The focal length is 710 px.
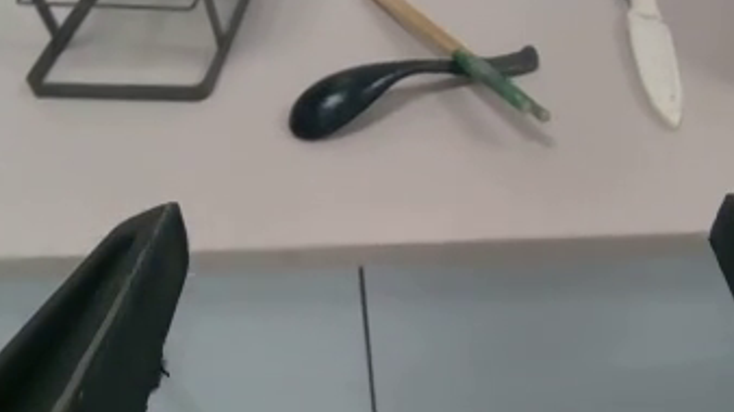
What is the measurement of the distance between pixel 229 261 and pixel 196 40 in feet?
0.614

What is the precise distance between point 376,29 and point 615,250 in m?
0.224

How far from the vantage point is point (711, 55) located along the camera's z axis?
0.446m

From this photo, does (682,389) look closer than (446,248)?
No

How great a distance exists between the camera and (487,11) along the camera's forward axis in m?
0.489

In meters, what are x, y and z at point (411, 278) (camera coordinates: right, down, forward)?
(0.024, 0.040, 0.381)

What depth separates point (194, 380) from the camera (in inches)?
18.14

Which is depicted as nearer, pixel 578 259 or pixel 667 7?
pixel 578 259

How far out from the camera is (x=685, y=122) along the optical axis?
398mm

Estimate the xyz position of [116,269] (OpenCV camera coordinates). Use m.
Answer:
(-0.037, 0.010, 0.107)

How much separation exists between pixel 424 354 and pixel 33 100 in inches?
11.18

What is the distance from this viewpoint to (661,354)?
0.459 metres

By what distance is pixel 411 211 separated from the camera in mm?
356

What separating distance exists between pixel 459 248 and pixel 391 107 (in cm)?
11.1

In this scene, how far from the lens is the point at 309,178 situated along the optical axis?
0.376 m

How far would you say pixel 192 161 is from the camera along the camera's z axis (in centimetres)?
39.0

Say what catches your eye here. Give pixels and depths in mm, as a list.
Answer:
- black spoon (342, 100): 391 mm
- white knife (650, 42): 444 mm

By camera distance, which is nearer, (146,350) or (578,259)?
(146,350)
